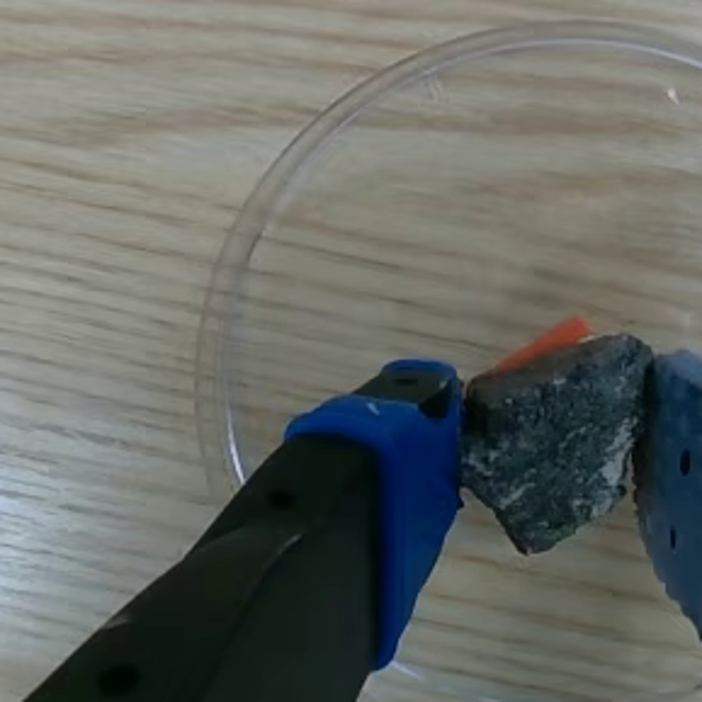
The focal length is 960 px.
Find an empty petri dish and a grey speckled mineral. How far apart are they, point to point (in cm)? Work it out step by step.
Empty petri dish: pixel (603, 161), depth ≈ 12.0 cm
Grey speckled mineral: pixel (550, 448), depth ≈ 13.1 cm
Difference across the image ≈ 3.7 cm
Depth difference = 13.1 − 12.0 = 1.1 cm
Straight-line distance = √(difference across the image² + depth difference²) = √(3.7² + 1.1²) = 3.9 cm
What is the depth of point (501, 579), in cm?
13.5
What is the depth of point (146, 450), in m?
0.136
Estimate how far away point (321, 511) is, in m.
0.098
